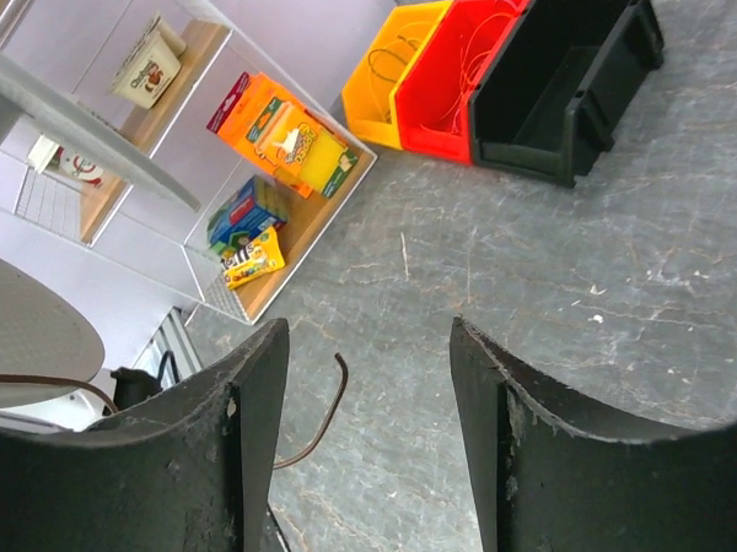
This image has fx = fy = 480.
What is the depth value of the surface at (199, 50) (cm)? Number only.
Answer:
53.9
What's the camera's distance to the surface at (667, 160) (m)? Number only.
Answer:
0.390
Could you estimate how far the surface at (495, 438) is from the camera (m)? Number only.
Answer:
0.098
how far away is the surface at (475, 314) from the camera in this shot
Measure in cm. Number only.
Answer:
45.4
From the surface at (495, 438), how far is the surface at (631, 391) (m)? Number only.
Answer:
0.293
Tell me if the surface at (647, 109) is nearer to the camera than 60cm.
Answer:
Yes.
